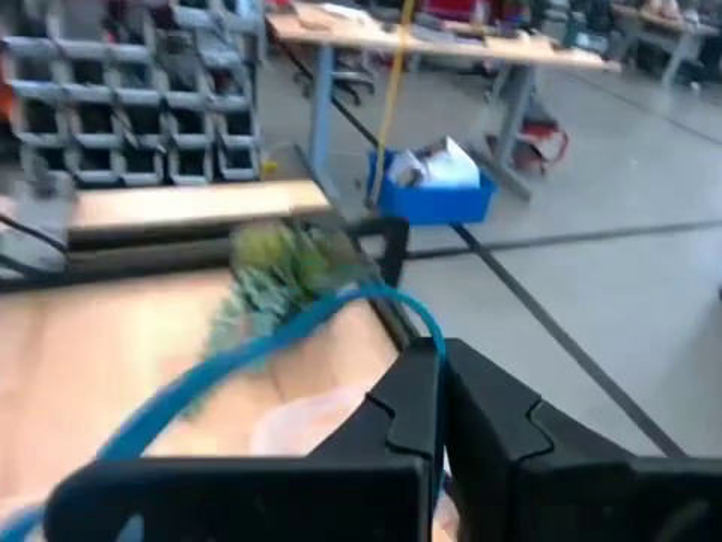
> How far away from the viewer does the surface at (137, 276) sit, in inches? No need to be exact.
approx. 19 inches
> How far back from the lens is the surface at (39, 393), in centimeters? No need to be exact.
approx. 37 centimeters
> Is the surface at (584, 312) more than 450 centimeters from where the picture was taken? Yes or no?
no
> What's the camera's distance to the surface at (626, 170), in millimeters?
approx. 3271 millimeters
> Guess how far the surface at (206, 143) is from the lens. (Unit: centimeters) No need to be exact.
approx. 204 centimeters
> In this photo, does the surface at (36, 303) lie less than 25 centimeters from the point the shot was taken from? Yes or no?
no
